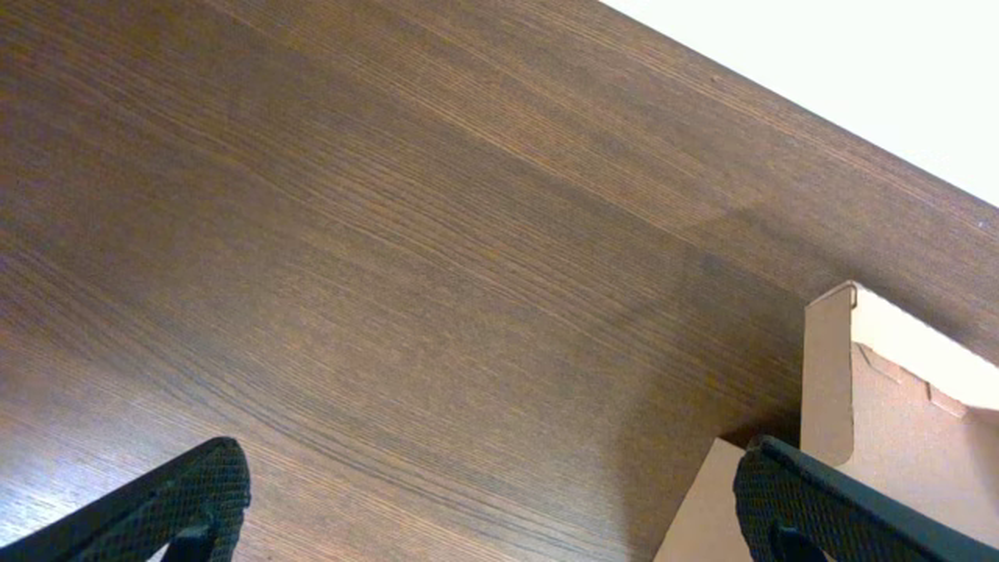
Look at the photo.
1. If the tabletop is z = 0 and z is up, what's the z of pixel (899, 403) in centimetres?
5.1 centimeters
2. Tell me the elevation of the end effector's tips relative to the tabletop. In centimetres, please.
30.0 centimeters
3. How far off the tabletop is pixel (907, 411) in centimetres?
5.2 centimeters
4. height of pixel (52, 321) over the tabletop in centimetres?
0.0 centimeters
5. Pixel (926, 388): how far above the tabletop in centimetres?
3.6 centimeters
